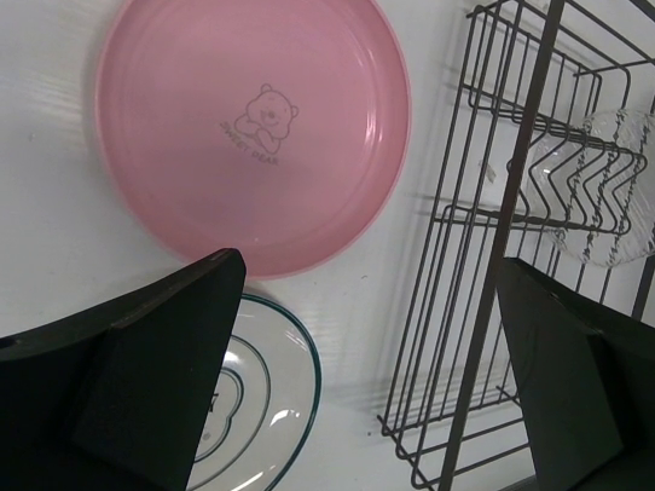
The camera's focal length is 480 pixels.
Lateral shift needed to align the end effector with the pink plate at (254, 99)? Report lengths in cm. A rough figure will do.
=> Maybe 8 cm left.
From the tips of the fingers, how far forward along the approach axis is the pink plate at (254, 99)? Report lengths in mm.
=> Roughly 153 mm ahead of the tips.
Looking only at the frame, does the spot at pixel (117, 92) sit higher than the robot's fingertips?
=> Yes.
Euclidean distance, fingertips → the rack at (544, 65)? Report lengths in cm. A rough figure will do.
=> Around 20 cm to the rack at (544, 65).
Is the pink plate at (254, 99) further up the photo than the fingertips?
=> Yes.
